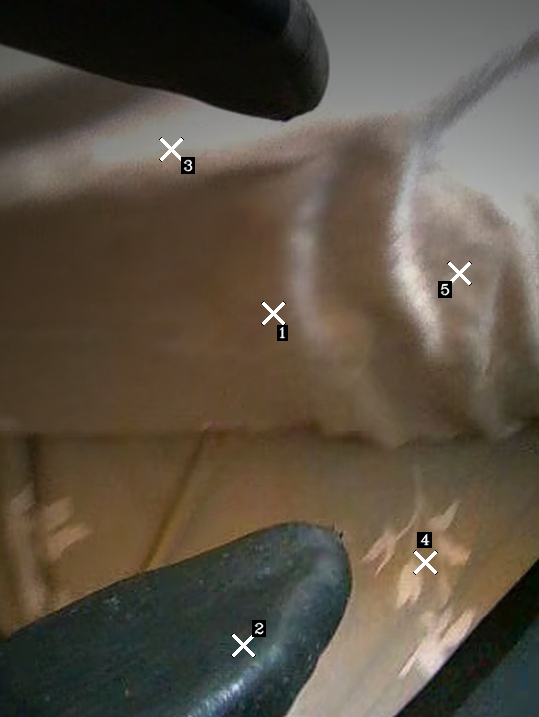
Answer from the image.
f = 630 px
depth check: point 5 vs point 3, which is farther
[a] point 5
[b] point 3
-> a
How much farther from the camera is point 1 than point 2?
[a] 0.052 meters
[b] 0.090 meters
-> b
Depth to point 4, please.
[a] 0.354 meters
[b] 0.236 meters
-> a
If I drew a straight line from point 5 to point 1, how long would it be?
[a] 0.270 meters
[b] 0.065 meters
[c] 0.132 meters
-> b
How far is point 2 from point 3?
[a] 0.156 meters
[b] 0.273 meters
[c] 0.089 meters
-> c
